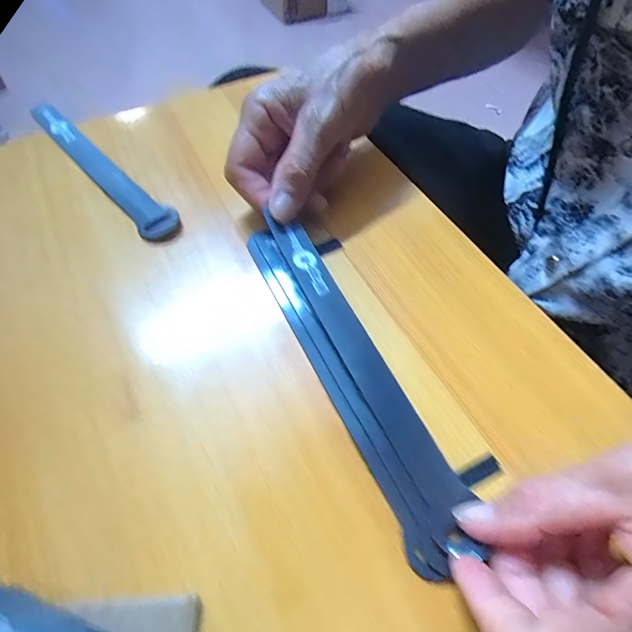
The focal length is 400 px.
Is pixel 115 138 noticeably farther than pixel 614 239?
Yes

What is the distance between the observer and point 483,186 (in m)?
0.45

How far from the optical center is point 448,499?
0.17m

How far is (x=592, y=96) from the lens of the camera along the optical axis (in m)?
0.22

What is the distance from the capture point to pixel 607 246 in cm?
23.2

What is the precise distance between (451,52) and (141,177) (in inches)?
13.29

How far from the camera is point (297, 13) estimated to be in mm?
1502

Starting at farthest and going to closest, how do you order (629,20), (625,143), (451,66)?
(451,66)
(625,143)
(629,20)

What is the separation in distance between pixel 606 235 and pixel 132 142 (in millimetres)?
408

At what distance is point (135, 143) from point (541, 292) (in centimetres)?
39.1

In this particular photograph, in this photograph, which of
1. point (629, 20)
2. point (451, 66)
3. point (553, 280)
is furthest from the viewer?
point (451, 66)

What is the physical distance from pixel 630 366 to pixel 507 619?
21.8 cm

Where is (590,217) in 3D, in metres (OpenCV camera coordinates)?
(0.166, -0.060, 0.244)

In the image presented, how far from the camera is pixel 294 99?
234 mm

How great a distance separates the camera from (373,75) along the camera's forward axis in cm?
23.6

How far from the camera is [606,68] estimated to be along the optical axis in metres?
0.21

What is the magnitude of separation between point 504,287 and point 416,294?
53mm

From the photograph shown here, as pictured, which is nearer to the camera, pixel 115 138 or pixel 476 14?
pixel 476 14

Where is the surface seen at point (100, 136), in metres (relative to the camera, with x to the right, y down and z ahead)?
(-0.197, -0.163, 0.367)

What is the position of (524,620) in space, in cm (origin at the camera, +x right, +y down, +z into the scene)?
(5.9, 8.6, 11.4)

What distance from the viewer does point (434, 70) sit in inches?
11.56

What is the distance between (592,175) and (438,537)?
221 millimetres

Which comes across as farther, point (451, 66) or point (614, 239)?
point (451, 66)
